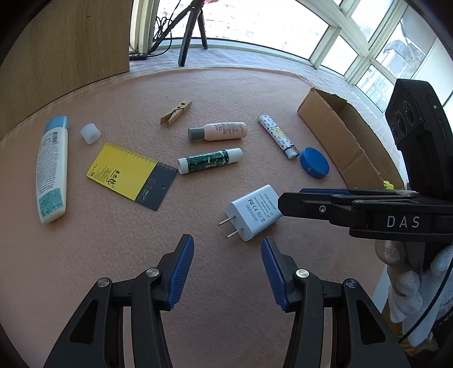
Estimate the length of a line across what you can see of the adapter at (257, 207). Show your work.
True span ≈ 5.1 cm
Endpoints: (233, 225), (277, 194)
Span in the image = √((277 - 233)² + (225 - 194)²) = 54 px
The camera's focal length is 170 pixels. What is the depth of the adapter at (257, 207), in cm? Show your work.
Depth = focal length × true span / span in the image = 170 × 5.1 / 54 = 16.1 cm
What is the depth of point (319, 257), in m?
0.169
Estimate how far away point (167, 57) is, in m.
0.312
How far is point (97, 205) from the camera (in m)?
0.132
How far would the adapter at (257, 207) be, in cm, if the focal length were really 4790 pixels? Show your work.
Depth = focal length × true span / span in the image = 4790 × 5.1 / 54 = 452.4 cm
